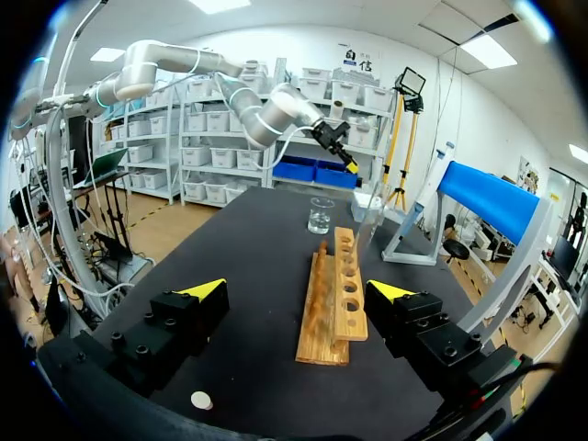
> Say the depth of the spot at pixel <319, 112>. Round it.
It's about 0.56 m away.
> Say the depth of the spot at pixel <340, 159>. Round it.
It's about 2.33 m away.
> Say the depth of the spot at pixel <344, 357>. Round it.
It's about 0.19 m away.
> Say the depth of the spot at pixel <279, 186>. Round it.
It's about 2.27 m away.
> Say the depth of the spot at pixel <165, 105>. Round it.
It's about 1.77 m away.
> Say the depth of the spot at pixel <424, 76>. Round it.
It's about 1.65 m away.
